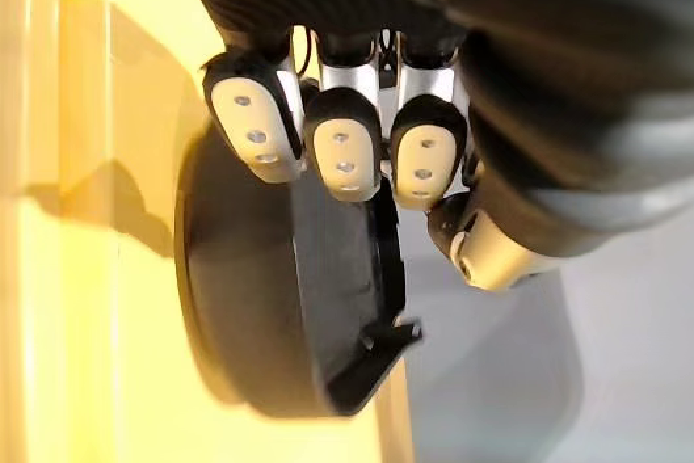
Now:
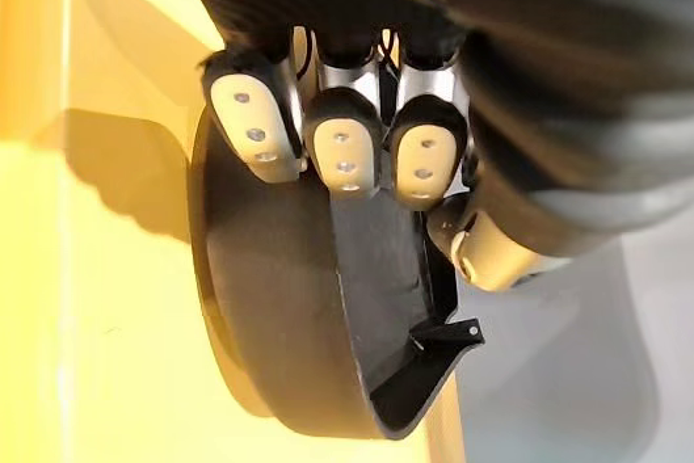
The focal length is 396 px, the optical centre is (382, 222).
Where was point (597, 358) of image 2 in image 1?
[533, 346]
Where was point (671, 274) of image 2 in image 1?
[598, 272]
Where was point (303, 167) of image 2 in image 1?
on the gripper
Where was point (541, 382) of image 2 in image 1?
[484, 368]
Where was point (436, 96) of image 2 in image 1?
on the gripper
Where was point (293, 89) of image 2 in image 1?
on the gripper
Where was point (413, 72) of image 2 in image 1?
on the gripper
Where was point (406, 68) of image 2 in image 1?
on the gripper
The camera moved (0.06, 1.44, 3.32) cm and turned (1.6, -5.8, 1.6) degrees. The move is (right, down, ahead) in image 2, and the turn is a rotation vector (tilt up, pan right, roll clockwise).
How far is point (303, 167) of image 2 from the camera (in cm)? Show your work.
Same point in image 1: it moves with the camera, so can't triangulate
Depth by eye ≈ 11.3 cm
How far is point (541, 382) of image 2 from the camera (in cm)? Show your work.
Same point in image 1: (484, 368)
Lens distortion: small
With the camera's turn undone = (484, 368) rotated by (-1.6, 5.8, -1.6) degrees = (534, 382)
Parallax in x = 534 − 541 = -7 px, too small to triangulate
Depth by eye ≈ 68.0 cm
